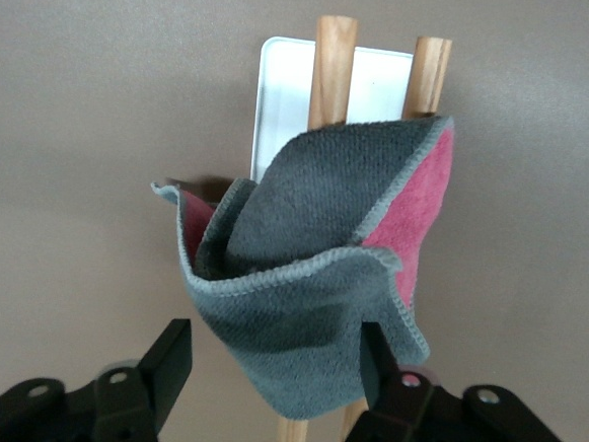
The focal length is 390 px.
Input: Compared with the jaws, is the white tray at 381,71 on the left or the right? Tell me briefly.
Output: For the white tray at 381,71, it's right.
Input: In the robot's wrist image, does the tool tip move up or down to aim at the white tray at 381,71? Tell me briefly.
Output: Nudge it up.
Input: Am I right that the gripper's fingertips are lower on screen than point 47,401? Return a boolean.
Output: False.
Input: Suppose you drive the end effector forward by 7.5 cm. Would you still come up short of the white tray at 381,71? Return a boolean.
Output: true
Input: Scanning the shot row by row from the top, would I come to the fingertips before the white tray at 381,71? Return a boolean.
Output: False.
